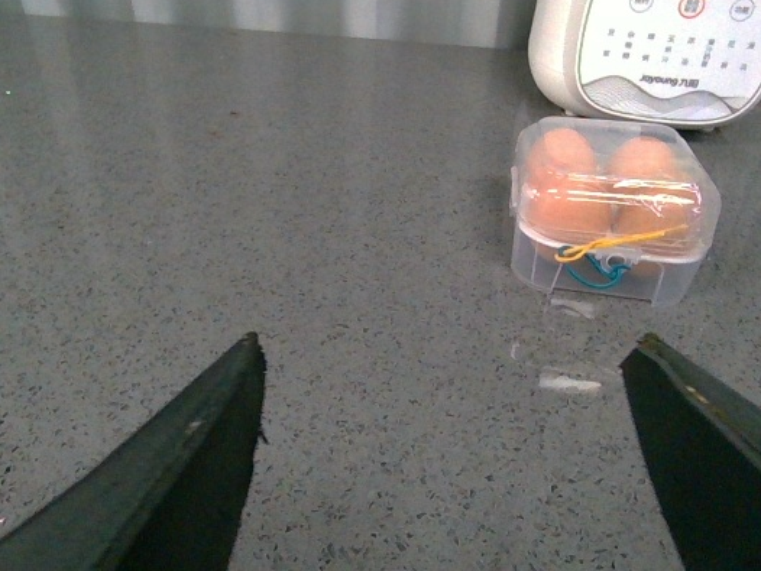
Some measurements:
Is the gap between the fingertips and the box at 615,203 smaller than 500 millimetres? yes
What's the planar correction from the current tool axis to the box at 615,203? right: 106 millimetres, then down: 65 millimetres
